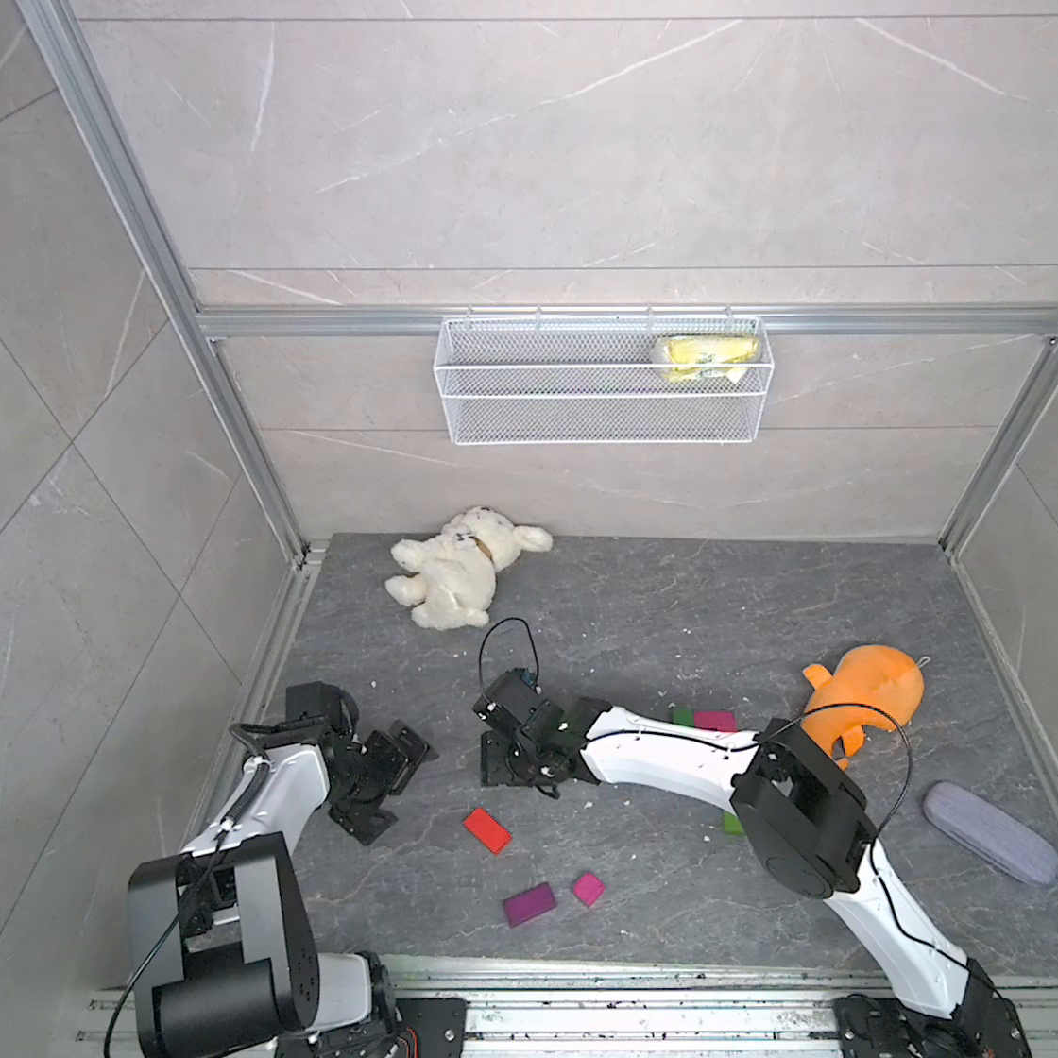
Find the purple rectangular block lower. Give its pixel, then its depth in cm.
(528, 903), 84.3 cm
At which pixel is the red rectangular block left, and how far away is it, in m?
(495, 836), 0.896 m
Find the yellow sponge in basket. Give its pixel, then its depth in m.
(695, 357), 0.864 m
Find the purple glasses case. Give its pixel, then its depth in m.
(971, 819), 0.876 m
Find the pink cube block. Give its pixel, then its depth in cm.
(588, 888), 85.1 cm
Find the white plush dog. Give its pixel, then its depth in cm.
(448, 580), 104.6 cm
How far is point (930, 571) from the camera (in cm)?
120.1
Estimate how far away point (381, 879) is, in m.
0.864
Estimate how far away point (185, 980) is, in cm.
42.8
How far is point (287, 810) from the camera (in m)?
0.541
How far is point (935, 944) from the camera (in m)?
0.624
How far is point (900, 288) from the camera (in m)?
0.916
